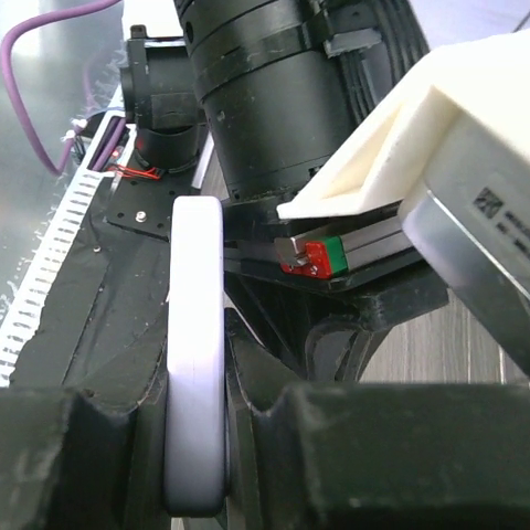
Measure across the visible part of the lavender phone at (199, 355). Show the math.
Actual span ≈ 1.2 cm
Opposite edges: (167, 355), (223, 355)
Apparent span = 223 − 167 = 56 px
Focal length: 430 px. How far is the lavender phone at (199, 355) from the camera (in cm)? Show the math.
Depth = focal length × actual span / apparent span = 430 × 1.2 / 56 = 9.2 cm
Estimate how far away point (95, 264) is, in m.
0.40
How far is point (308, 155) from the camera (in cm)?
11.1
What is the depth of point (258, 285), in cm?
16.3
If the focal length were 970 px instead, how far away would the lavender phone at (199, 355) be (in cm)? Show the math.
Depth = focal length × actual span / apparent span = 970 × 1.2 / 56 = 20.8 cm
